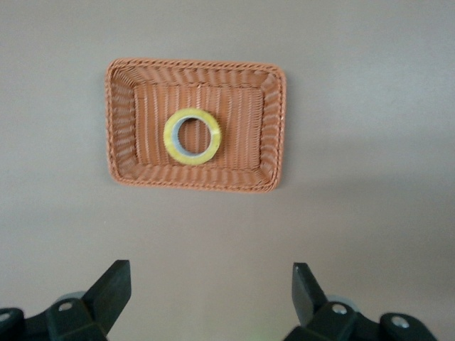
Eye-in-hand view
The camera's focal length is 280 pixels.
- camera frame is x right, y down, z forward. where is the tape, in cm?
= (-11.3, -5.6, 54.9)
